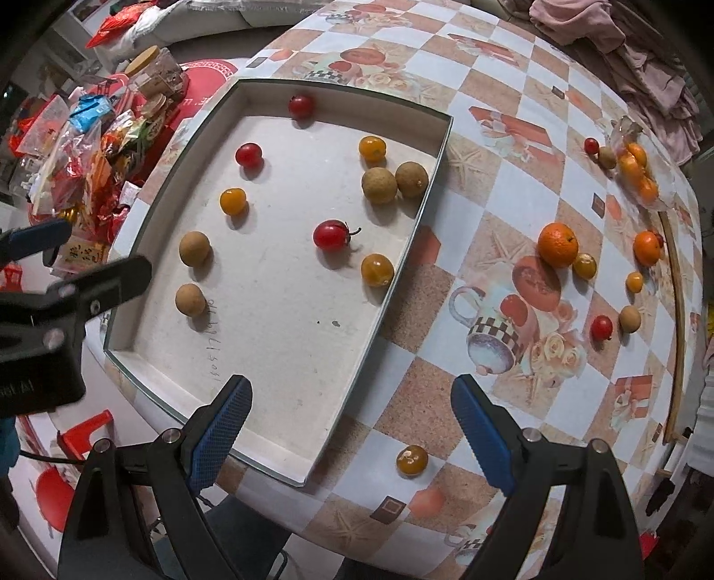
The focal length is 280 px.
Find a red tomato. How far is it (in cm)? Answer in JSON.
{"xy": [330, 236], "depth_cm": 17.5}
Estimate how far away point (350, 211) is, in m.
0.196
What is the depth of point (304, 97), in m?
0.191
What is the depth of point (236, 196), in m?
0.185
